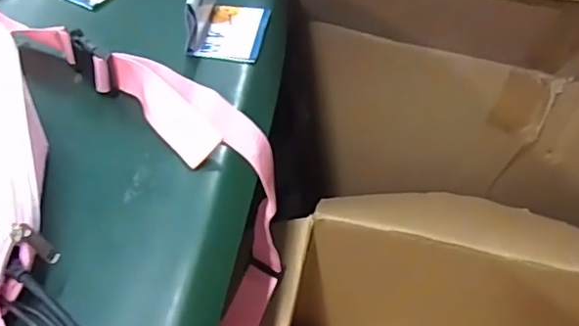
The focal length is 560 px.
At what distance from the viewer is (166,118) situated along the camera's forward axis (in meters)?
0.408

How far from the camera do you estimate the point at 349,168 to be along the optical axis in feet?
2.904

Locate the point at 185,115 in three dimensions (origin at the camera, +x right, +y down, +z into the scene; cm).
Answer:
(-7.6, -3.5, 40.6)

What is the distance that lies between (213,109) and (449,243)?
0.968ft

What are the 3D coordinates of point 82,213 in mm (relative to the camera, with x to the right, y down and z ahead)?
(-134, 33, 358)

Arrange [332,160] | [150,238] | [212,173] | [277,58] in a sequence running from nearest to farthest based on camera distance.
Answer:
[150,238] < [212,173] < [277,58] < [332,160]

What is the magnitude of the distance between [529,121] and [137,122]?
0.547 meters

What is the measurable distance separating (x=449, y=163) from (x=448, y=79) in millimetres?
136

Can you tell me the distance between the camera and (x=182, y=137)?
15.74 inches

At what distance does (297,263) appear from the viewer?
53.0 cm

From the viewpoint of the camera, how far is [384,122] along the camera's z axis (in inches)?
32.84

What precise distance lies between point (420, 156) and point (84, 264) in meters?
0.614

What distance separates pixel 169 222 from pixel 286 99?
1.015 feet

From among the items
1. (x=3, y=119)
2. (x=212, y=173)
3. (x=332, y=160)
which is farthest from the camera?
(x=332, y=160)

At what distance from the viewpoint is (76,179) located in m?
0.377

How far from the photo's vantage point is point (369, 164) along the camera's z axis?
0.880 metres

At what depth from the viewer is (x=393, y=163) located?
0.872m

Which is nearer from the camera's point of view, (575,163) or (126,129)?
(126,129)

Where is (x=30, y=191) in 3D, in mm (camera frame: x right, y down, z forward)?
(-146, 16, 311)

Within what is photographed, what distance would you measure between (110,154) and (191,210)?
7.7cm

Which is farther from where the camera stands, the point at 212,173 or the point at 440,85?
the point at 440,85

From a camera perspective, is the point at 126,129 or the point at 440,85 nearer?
the point at 126,129

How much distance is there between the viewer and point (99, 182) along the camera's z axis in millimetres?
377
